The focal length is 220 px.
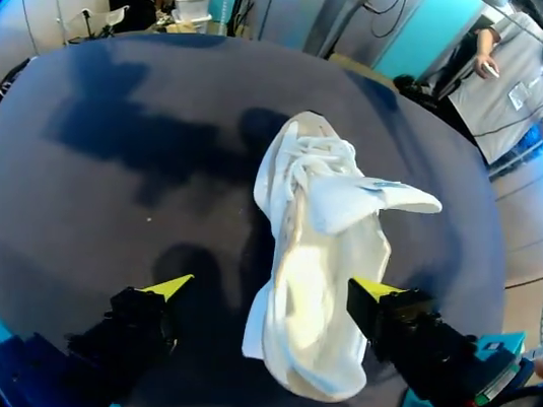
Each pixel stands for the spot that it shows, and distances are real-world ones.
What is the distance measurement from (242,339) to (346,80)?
0.48 meters

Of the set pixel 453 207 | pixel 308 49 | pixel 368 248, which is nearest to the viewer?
pixel 368 248

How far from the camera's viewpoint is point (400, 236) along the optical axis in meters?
0.28

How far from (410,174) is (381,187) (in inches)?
12.57

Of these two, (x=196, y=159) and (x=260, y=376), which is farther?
(x=196, y=159)

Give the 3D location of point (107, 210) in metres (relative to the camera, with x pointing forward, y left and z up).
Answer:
(0.194, 0.189, -0.009)

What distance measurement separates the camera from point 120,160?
0.22 metres

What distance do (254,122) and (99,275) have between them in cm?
27.5

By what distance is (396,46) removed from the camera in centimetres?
158.1

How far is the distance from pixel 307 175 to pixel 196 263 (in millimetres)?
143

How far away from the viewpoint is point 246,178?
250 millimetres

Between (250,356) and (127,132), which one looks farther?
(127,132)

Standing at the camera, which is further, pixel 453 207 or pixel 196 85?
pixel 453 207

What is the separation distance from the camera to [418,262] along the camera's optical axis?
0.27 m

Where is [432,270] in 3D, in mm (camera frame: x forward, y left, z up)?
(276, -273, -116)

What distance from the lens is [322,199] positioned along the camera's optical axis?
113 mm

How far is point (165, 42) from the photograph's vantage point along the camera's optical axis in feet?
1.00

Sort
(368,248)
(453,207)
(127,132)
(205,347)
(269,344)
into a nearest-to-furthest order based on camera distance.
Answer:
1. (269,344)
2. (368,248)
3. (205,347)
4. (127,132)
5. (453,207)

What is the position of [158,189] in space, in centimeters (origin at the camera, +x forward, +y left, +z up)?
(21.9, 12.7, 1.5)

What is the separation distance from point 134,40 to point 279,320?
552mm

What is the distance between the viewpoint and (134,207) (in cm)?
20.5

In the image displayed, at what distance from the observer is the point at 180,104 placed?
0.26 m

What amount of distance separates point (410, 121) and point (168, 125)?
1.627 ft
